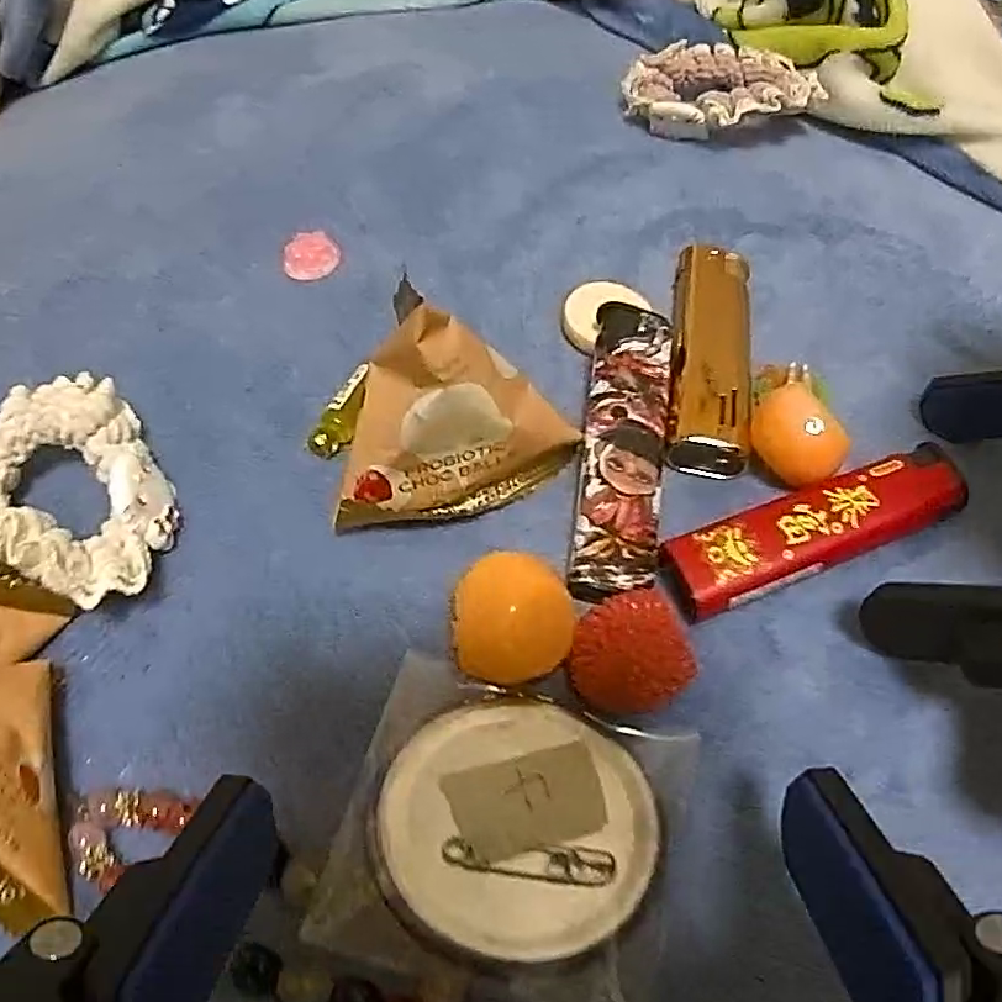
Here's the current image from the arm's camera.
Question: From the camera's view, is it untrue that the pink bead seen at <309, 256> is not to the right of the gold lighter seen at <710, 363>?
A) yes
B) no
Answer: B

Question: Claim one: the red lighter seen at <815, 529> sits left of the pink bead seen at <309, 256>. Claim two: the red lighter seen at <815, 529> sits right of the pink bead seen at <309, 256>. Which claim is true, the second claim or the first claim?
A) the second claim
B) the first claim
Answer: A

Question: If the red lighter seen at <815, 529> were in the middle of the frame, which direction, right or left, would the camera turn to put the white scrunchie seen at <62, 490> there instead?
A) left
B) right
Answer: A

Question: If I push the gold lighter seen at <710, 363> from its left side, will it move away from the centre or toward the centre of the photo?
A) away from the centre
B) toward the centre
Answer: A

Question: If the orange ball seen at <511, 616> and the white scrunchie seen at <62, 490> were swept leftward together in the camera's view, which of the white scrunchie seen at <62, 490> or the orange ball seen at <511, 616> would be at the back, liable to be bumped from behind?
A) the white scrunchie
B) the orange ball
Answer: B

